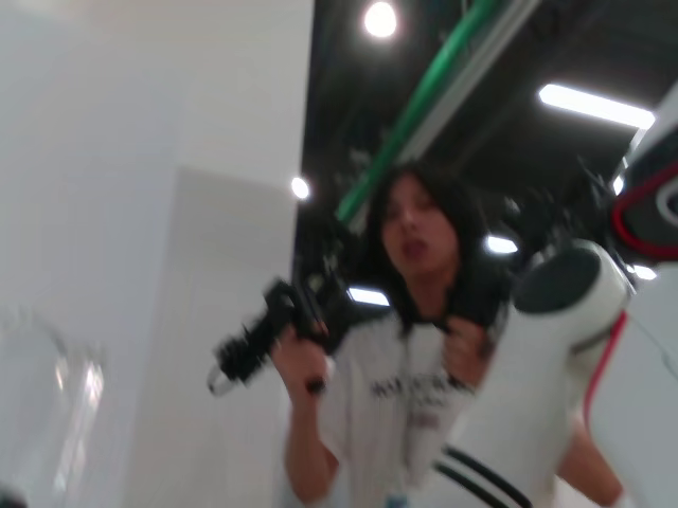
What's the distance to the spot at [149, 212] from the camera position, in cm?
I'd say 88.6 centimeters.

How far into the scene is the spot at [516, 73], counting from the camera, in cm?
It's 388.7 centimeters away.

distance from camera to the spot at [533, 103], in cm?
407.5 centimeters, roughly.

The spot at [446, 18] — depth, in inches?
148.7 inches.

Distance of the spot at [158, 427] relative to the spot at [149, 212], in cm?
Close to 97.3 centimeters.

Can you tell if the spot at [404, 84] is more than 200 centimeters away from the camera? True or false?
true

